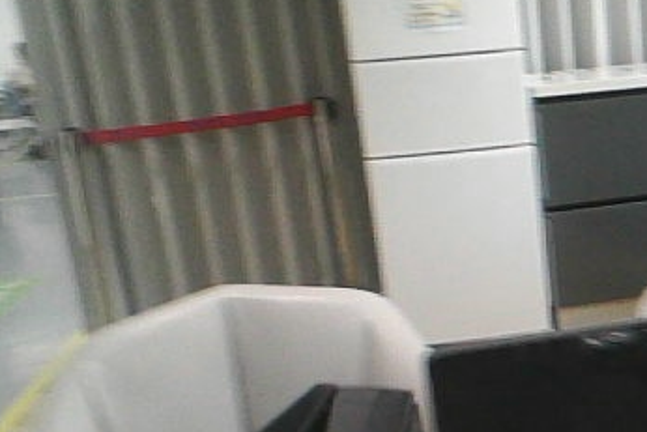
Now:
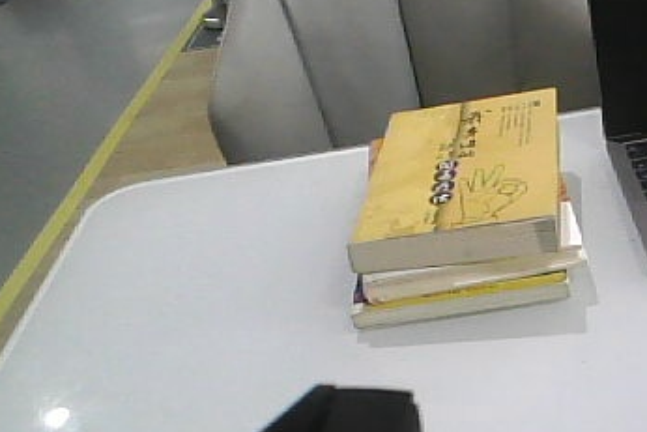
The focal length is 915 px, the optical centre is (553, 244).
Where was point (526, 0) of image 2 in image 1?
hidden
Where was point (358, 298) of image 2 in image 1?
out of view
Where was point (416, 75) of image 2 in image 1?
out of view
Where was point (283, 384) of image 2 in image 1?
out of view
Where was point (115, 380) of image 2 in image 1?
out of view
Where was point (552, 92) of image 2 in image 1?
out of view
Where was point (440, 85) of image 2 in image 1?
out of view
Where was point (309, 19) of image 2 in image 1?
out of view
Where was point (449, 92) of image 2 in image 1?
out of view
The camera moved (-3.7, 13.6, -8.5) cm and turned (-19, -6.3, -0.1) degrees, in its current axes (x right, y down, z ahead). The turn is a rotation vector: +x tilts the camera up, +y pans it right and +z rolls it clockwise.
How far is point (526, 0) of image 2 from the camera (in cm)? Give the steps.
Match in image 1: hidden, so can't triangulate
Depth ≈ 109.2 cm
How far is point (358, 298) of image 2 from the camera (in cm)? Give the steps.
Match in image 1: out of view, so can't triangulate
Depth ≈ 64.3 cm
